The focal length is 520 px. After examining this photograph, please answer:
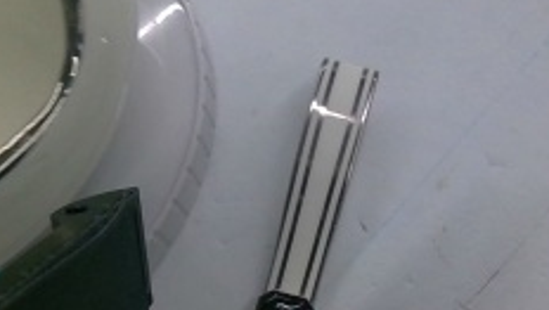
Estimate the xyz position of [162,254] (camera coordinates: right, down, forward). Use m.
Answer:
(-0.032, 0.029, 0.155)

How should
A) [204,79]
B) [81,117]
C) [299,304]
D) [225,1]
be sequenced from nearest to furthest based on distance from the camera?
[81,117]
[299,304]
[204,79]
[225,1]

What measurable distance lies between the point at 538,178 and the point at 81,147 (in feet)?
0.442

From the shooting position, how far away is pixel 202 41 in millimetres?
178

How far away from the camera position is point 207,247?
0.157 metres

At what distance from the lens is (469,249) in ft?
0.496

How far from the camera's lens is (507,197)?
157 millimetres

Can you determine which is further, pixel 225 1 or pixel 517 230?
pixel 225 1

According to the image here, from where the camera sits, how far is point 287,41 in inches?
7.19

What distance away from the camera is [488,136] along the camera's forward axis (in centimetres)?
16.5

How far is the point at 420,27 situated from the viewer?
0.182m

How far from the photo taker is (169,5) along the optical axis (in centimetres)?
17.3

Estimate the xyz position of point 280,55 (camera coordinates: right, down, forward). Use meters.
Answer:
(0.003, -0.034, 0.180)

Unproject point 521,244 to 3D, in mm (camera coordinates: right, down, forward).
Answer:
(77, 28, 151)

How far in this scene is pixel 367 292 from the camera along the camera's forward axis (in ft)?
0.487

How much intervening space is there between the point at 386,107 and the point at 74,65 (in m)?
0.104

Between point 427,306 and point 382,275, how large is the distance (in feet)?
0.052

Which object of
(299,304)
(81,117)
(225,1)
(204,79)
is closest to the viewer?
(81,117)

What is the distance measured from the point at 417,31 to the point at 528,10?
4.4 centimetres

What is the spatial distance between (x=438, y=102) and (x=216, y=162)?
0.077m

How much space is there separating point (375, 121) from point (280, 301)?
0.067 metres

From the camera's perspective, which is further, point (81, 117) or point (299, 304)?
point (299, 304)
